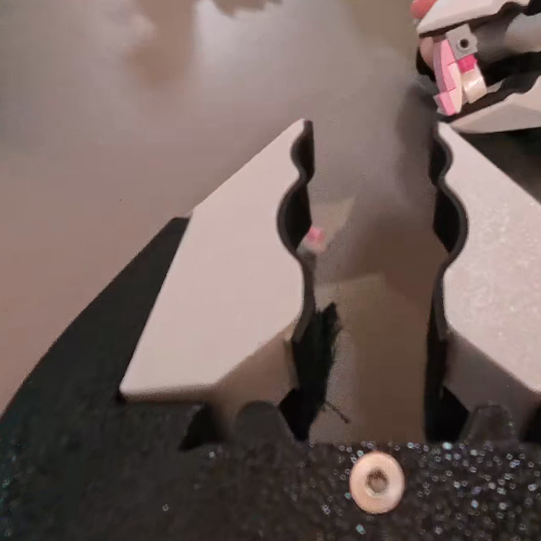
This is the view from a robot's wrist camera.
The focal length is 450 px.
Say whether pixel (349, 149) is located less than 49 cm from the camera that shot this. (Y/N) Y
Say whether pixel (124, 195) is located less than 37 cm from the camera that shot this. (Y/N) Y
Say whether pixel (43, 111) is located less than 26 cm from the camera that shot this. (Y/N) Y
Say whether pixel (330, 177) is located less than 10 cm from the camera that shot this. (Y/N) N
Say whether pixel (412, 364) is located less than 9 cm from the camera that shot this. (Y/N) N
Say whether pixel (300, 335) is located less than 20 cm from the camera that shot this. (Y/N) Y
